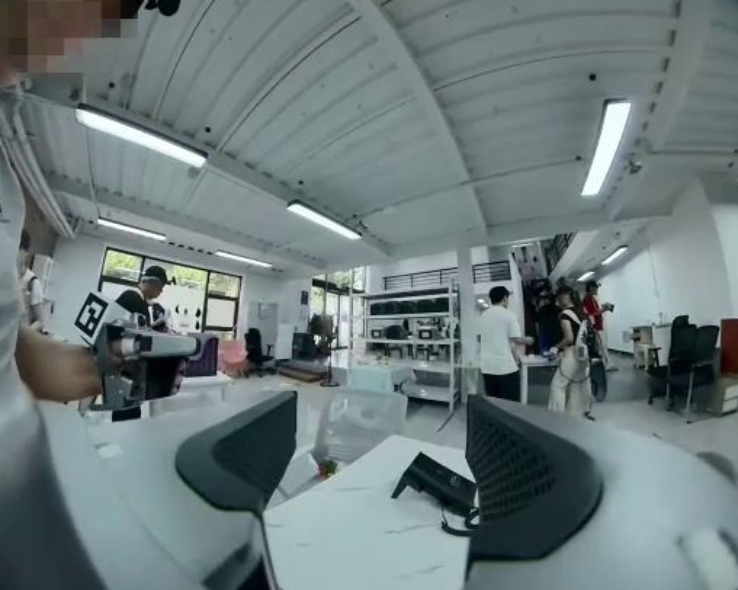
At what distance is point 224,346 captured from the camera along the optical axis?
4.506 meters

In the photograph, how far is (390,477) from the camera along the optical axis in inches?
22.35

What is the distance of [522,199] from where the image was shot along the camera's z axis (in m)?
2.475

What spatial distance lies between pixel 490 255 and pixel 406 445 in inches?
349.49

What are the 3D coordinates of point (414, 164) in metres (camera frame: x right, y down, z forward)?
(0.484, -1.392, 2.101)

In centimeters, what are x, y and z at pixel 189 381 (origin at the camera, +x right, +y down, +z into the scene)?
(-129.0, 62.5, 127.2)

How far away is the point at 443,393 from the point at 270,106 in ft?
13.561

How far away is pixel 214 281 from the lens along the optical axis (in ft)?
16.916

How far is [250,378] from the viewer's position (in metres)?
4.544

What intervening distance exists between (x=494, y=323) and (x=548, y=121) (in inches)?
78.46

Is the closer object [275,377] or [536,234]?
[536,234]

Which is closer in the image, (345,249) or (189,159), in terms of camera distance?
(189,159)

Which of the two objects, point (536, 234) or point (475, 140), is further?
point (536, 234)

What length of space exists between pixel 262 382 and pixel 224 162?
4182 mm

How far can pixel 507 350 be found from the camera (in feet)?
6.489

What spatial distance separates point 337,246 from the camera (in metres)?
4.489

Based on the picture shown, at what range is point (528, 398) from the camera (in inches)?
108.24

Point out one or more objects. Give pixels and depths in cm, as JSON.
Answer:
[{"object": "telephone", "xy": [438, 483], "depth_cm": 43.2}]
